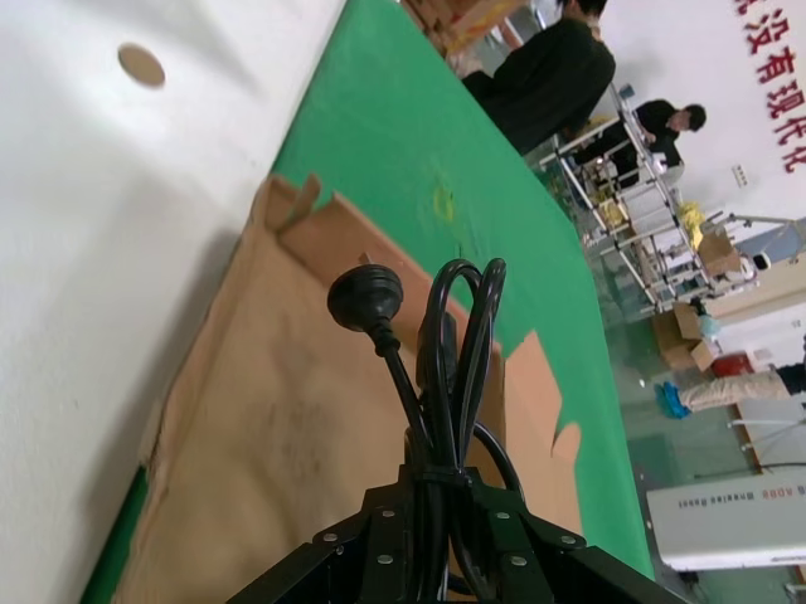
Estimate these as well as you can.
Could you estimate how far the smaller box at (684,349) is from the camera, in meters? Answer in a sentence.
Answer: The z-distance from the camera to the smaller box at (684,349) is 4.805 meters.
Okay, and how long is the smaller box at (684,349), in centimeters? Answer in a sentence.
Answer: The real-world length of the smaller box at (684,349) comes to approximately 59.8 centimeters.
